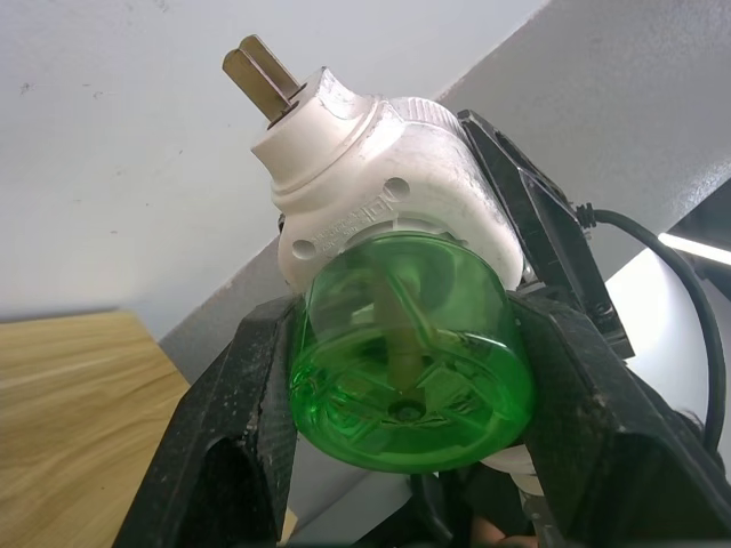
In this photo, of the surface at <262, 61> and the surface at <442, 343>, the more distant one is the surface at <262, 61>.
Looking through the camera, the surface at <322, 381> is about 7.9 cm away.
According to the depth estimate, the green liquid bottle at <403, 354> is 7.5 cm from the camera.
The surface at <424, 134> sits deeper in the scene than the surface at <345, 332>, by 2.3 cm.
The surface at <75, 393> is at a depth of 35.2 cm.
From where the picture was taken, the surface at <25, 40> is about 23.2 cm away.
